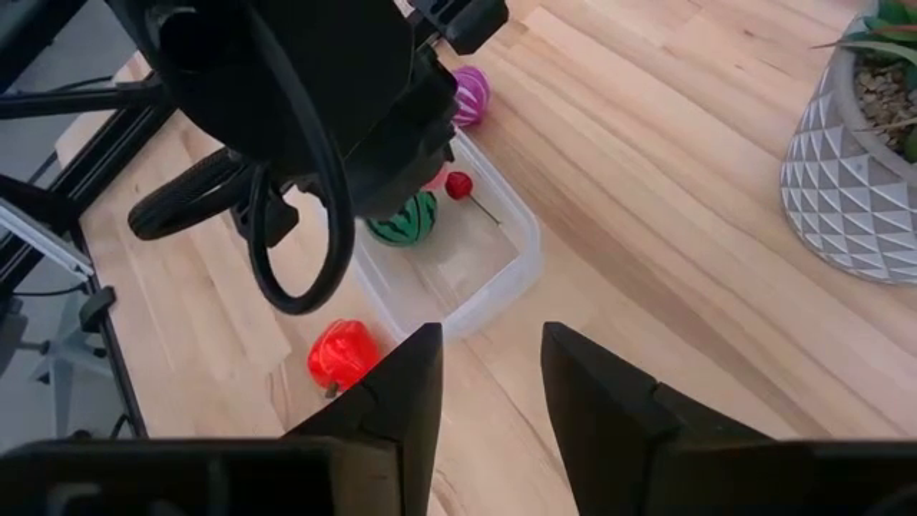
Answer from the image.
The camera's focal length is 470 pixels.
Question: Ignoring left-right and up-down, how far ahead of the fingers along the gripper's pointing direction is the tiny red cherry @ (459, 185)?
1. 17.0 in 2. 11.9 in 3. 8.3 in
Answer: 2.

